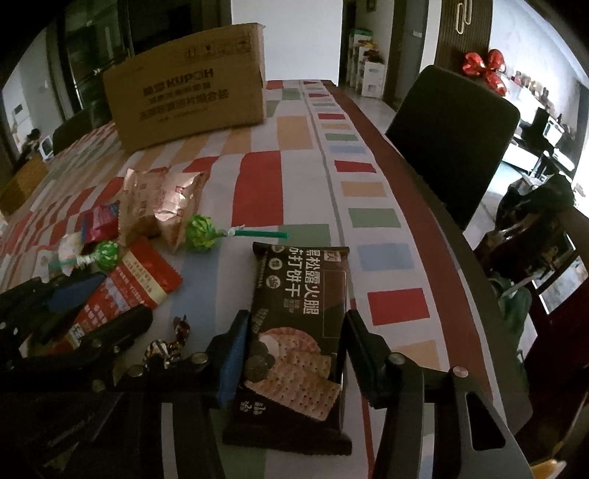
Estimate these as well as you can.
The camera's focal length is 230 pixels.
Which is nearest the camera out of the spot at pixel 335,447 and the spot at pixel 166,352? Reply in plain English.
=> In the comparison between the spot at pixel 335,447 and the spot at pixel 166,352, the closer to the camera is the spot at pixel 335,447.
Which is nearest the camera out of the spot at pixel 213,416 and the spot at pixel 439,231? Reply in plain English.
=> In the comparison between the spot at pixel 213,416 and the spot at pixel 439,231, the closer to the camera is the spot at pixel 213,416.
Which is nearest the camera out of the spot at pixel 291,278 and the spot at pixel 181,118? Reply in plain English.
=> In the comparison between the spot at pixel 291,278 and the spot at pixel 181,118, the closer to the camera is the spot at pixel 291,278.
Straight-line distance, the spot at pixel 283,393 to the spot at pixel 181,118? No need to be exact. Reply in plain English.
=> From the spot at pixel 283,393 to the spot at pixel 181,118 it is 33 centimetres.
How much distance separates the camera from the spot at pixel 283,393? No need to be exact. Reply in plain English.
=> The distance between the lens and the spot at pixel 283,393 is 9 centimetres.
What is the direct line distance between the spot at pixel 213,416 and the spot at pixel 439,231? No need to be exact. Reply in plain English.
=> The spot at pixel 213,416 and the spot at pixel 439,231 sit about 21 centimetres from each other.
